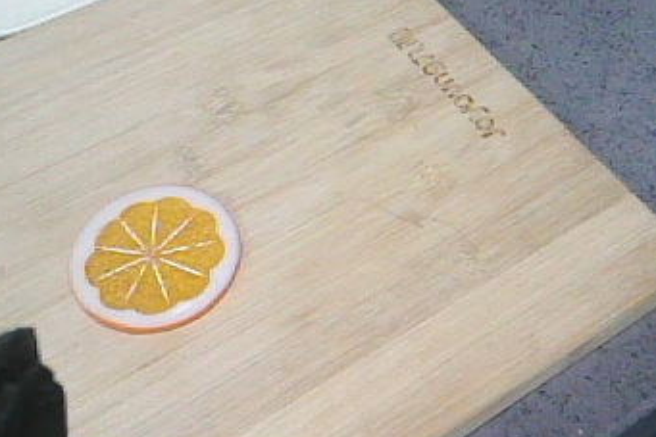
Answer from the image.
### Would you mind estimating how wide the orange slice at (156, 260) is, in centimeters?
around 5.7 centimeters

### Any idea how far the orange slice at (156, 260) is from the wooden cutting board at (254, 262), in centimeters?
around 3.3 centimeters

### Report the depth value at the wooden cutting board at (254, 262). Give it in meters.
around 0.329 meters

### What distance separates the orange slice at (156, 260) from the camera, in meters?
around 0.325 meters

